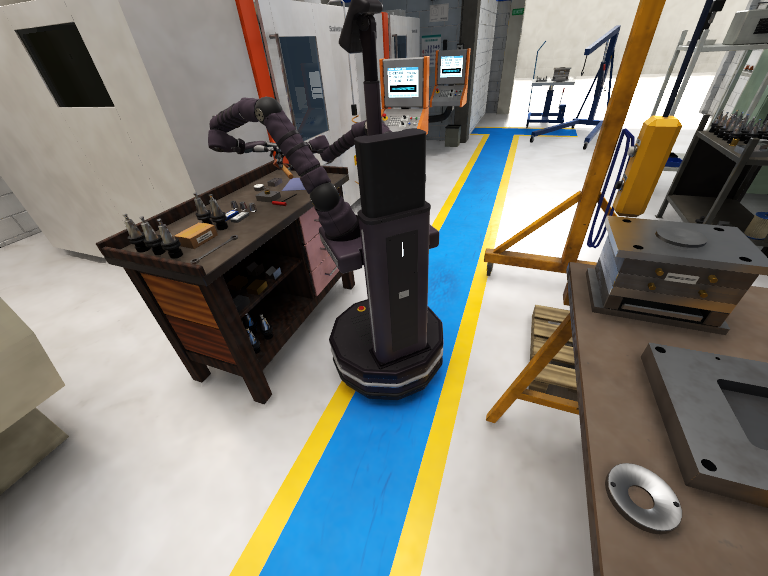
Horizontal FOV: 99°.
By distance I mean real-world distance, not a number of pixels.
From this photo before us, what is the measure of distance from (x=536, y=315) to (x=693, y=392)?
139.9 cm

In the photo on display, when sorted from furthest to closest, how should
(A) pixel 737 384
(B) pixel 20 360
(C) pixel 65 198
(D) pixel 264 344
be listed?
(C) pixel 65 198
(D) pixel 264 344
(B) pixel 20 360
(A) pixel 737 384

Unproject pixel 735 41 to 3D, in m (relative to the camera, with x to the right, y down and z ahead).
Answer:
(2.942, -2.063, 2.759)

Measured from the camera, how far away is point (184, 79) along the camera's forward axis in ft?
5.89

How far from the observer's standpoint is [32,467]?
1.51 m

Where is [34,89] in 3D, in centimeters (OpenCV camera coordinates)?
(-216.0, -122.7, 203.7)

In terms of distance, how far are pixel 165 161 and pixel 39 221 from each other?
207.7cm

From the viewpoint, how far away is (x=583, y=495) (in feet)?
4.26

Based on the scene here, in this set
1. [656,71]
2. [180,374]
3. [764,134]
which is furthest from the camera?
[656,71]

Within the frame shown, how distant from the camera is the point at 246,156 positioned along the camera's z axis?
219.6cm

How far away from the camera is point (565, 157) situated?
189.28 inches

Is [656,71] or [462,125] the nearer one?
[462,125]

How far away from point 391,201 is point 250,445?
1.29m

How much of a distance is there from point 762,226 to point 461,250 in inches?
79.69

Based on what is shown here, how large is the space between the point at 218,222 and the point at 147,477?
116.4 centimetres

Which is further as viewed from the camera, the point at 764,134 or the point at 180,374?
the point at 764,134

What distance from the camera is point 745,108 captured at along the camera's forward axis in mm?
3126

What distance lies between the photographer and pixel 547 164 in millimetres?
4597

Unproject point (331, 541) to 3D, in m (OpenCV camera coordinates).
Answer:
(-0.195, 0.940, 1.223)

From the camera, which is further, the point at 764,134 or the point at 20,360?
the point at 764,134

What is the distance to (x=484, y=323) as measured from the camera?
2.11 metres

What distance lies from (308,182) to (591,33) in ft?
54.83

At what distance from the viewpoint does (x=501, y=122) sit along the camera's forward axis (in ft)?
23.01
